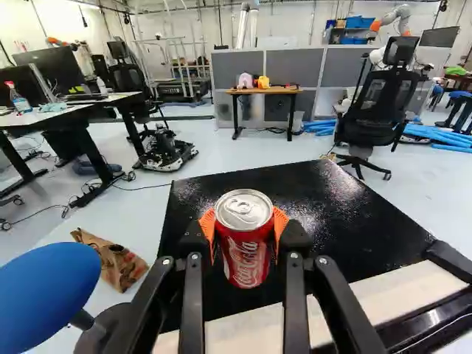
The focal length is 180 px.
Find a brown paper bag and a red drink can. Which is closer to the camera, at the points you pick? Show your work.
Brown paper bag: at (112, 259), depth ≈ 90.3 cm
Red drink can: at (248, 251), depth ≈ 16.0 cm
Comparison: 16.0 < 90.3
Answer: red drink can
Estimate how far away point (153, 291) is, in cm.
10.2
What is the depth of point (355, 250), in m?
0.281
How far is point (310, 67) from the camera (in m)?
2.578
